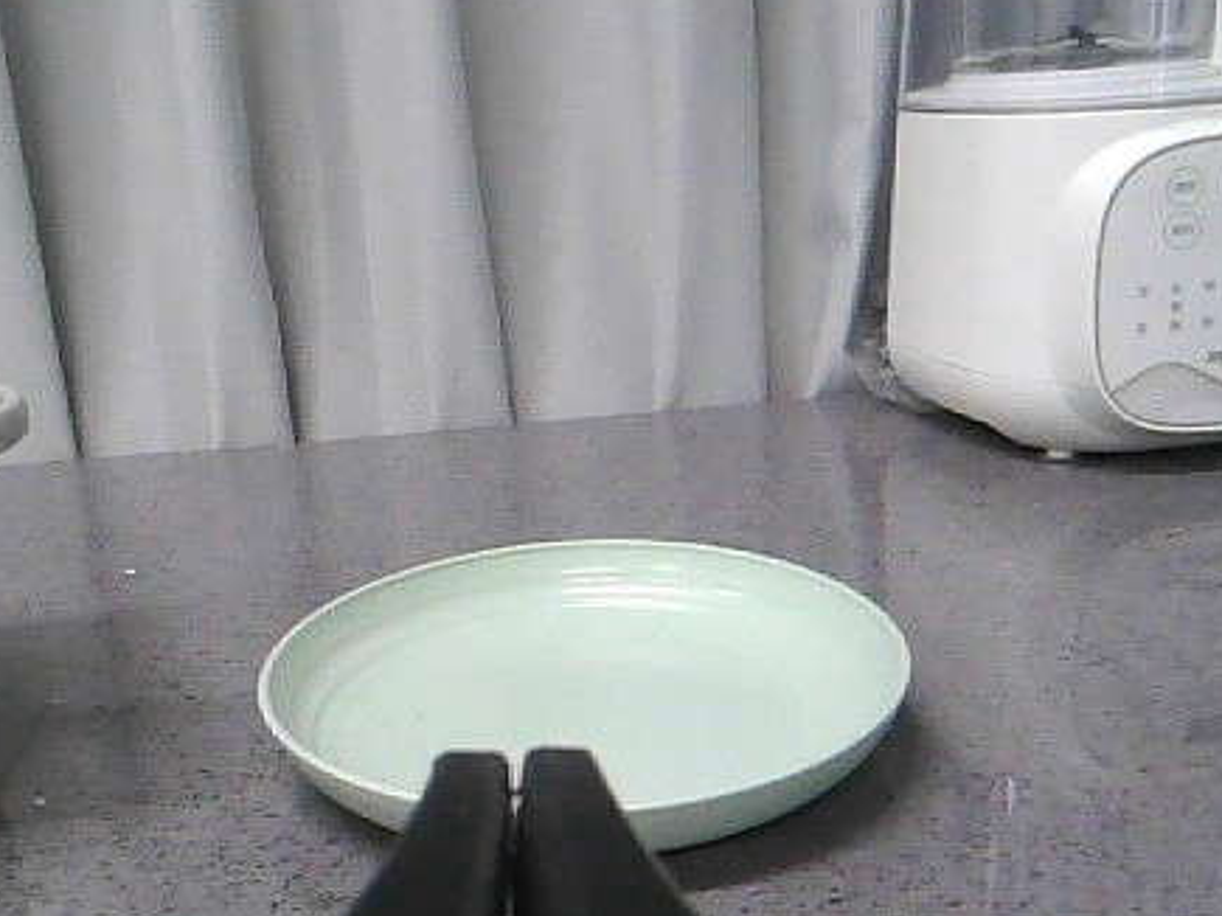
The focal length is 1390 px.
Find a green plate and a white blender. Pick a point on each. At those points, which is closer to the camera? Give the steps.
Green plate: pixel (726, 675), depth ≈ 46.3 cm
White blender: pixel (1144, 189), depth ≈ 61.3 cm
Depths: 46.3 < 61.3
Closer to the camera: green plate
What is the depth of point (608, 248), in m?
0.82
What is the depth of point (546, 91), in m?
0.79
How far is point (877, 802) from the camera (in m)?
0.40
